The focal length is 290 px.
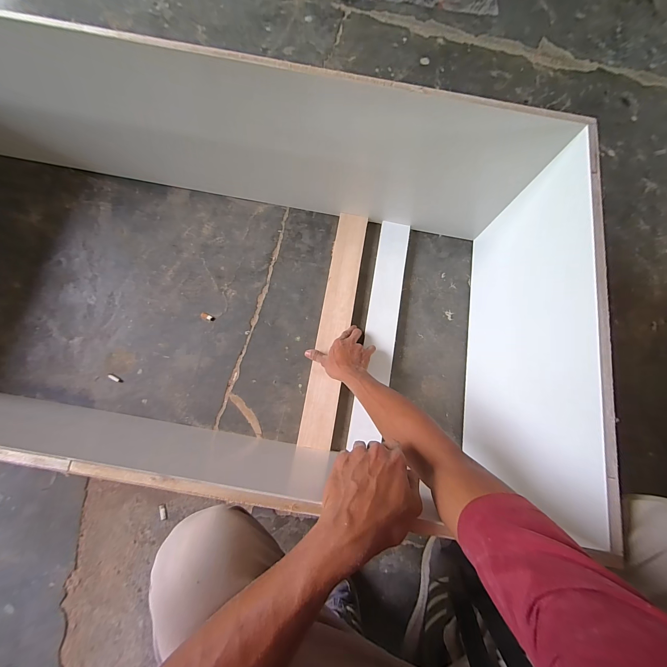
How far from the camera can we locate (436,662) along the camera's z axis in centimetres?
45.2

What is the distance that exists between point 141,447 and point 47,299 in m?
0.427

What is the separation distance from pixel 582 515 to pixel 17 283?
45.55 inches

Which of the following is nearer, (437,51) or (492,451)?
(492,451)

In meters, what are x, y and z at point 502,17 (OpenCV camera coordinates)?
(0.556, -1.042, 0.943)

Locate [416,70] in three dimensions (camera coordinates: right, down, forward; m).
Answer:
(0.254, -0.802, 0.872)

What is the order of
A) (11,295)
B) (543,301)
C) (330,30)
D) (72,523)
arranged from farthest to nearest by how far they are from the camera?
(330,30)
(11,295)
(72,523)
(543,301)

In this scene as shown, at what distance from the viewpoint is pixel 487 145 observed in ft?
1.961

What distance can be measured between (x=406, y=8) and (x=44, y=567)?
1.742 metres

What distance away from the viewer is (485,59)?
89.7 cm

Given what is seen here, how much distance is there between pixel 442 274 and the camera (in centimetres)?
74.7

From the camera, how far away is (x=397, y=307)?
70.1 centimetres

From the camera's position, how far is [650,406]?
69.8 centimetres

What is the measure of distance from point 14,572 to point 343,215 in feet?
3.380

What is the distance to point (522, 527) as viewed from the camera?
0.240 metres

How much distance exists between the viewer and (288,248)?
0.740 meters

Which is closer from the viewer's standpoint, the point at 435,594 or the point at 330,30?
the point at 435,594

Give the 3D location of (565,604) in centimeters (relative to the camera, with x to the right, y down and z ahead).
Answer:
(14.6, 17.0, 18.0)

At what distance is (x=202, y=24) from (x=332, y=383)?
1128 millimetres

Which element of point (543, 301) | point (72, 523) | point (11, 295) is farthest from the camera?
point (11, 295)

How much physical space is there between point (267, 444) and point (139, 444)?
26.6 centimetres

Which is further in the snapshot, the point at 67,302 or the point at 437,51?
the point at 437,51

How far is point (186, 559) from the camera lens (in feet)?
0.871
